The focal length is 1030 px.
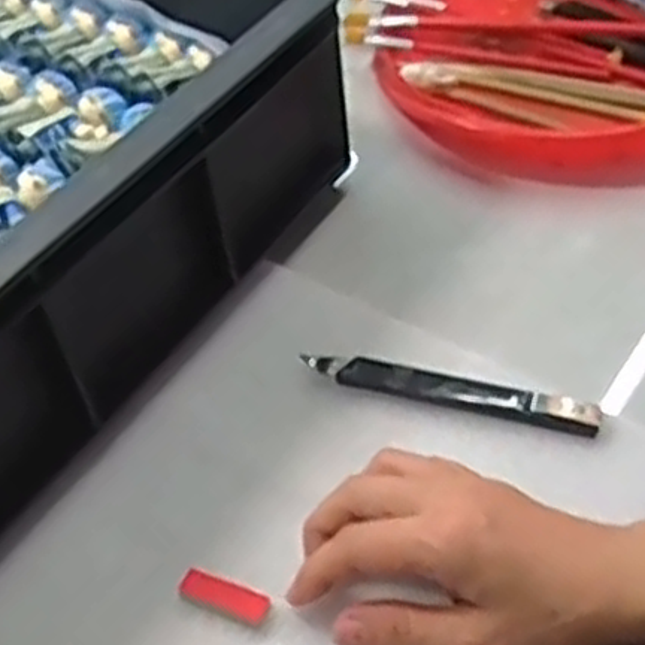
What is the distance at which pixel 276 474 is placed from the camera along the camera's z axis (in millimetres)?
464

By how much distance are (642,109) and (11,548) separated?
443 mm

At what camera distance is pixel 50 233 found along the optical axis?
400 mm

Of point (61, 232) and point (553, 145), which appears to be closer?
point (61, 232)

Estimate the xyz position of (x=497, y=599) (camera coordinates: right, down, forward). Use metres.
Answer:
(0.063, 0.099, 0.371)

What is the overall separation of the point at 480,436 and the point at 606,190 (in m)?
0.20

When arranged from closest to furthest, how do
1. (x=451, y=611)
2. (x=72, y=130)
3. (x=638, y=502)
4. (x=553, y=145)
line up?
(x=451, y=611) → (x=638, y=502) → (x=72, y=130) → (x=553, y=145)

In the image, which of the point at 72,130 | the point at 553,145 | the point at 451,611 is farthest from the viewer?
the point at 553,145

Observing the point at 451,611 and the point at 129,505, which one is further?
the point at 129,505

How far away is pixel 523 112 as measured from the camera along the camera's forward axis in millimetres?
643

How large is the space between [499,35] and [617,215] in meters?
0.19

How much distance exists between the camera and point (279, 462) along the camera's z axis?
1.536 feet

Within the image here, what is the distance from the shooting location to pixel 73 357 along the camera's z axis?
52.4cm

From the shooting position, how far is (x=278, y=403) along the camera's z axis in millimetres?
488

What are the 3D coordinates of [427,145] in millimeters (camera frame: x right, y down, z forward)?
(63, -107, 619)

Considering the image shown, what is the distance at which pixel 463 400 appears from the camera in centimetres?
47.5

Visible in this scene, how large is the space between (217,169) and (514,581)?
8.80 inches

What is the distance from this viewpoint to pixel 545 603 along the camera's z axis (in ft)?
1.20

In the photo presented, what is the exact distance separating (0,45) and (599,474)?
1.287 ft

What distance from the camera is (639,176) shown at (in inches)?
23.90

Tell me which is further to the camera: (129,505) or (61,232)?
(129,505)

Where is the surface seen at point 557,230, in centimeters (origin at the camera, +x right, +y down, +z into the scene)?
(12.7, -4.9, 55.1)

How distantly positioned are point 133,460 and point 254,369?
72 mm
